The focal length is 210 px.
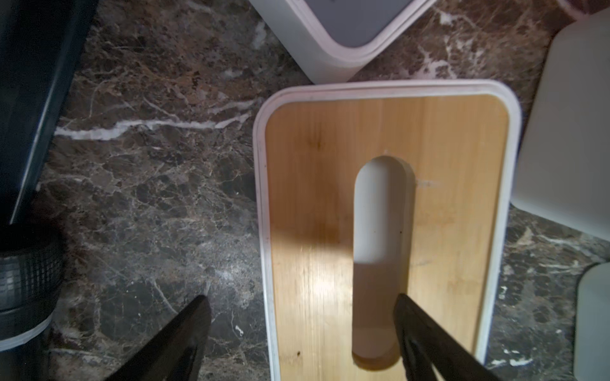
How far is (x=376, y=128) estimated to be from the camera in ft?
0.316

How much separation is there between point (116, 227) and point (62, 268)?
0.044 meters

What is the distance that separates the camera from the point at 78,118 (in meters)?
0.148

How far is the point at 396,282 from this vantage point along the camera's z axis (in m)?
0.116

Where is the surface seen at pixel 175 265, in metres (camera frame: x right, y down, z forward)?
(-0.099, 0.060, 0.170)

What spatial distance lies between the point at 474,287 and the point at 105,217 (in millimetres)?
245

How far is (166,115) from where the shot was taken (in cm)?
14.9

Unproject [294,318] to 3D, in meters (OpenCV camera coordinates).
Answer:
(-0.003, 0.066, 0.113)

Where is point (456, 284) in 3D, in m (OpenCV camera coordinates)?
(0.082, 0.049, 0.112)

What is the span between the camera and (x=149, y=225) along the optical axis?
16.4 cm

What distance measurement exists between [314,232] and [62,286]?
0.215 m

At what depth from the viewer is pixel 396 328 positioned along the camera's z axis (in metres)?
0.094

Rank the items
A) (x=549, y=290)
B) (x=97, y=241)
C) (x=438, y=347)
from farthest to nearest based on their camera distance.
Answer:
(x=549, y=290) → (x=97, y=241) → (x=438, y=347)

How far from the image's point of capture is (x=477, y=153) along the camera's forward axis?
0.327 feet

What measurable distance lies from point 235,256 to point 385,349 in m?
0.117

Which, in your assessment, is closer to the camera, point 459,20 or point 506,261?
point 459,20

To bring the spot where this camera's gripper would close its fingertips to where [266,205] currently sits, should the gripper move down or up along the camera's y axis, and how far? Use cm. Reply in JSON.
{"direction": "up", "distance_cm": 4.1}

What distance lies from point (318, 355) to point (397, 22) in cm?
15.8

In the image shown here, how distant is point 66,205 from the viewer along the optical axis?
0.158m

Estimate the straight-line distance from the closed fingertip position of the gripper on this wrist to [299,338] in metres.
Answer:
0.035

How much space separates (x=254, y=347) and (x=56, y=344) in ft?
0.544

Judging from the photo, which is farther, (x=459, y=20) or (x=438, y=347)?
(x=459, y=20)

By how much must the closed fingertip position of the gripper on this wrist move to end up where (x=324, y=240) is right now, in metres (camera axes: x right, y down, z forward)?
(0.012, -0.025, 0.010)

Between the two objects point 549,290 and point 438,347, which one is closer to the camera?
point 438,347

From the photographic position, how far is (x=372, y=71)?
147 mm

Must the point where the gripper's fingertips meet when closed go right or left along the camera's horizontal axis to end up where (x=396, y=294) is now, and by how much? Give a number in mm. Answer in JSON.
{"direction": "right", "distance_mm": 53}

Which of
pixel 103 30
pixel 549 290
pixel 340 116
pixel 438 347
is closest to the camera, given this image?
pixel 438 347
